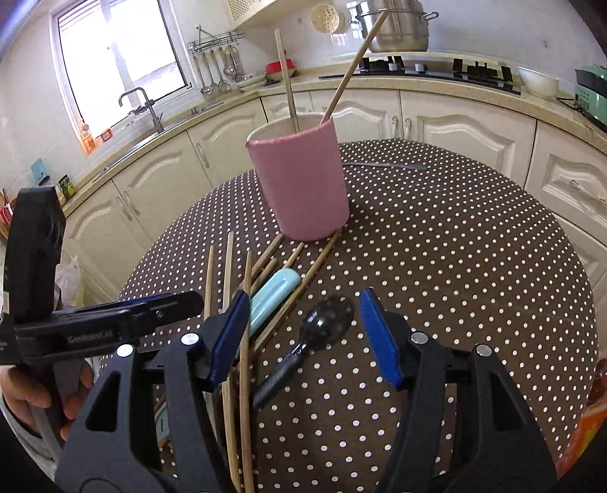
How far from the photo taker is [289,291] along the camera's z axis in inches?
7.48

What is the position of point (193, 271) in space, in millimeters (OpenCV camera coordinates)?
(-131, 43, 250)

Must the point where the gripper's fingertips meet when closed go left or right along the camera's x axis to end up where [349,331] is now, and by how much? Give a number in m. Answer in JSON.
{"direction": "right", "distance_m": 0.032}

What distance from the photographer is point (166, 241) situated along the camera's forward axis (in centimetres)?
31.4

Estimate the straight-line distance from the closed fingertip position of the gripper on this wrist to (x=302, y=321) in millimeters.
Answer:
52

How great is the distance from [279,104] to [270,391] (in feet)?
3.878

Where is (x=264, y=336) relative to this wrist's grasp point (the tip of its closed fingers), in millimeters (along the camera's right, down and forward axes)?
(-32, 43, 38)

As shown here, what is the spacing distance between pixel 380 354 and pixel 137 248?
1264mm

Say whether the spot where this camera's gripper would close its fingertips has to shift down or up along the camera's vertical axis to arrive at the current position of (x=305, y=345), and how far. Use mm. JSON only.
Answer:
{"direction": "down", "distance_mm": 44}

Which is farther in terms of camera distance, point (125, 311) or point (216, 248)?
point (216, 248)

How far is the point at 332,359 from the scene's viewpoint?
146mm

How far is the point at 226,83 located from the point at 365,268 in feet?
5.895

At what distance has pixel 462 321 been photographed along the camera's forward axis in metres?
0.137

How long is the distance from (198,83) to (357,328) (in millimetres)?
1826

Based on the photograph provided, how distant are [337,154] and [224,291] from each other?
0.543 ft

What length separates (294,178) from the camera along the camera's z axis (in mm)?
204

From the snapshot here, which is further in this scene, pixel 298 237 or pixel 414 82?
pixel 414 82

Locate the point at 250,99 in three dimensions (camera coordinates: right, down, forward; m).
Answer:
(-0.294, -0.725, 1.082)

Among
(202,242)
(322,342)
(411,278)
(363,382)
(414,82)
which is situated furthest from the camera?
(414,82)

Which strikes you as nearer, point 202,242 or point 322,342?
point 322,342

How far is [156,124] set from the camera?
114.5cm

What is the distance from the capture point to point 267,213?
299 millimetres

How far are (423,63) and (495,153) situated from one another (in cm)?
42.3

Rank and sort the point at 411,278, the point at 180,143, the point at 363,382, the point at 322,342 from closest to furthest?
the point at 363,382 → the point at 322,342 → the point at 411,278 → the point at 180,143

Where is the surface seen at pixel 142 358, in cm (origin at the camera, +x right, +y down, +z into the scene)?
(-6.1, 4.6, 6.2)

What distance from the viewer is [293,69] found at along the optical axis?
1.456m

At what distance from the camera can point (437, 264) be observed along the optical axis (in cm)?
18.0
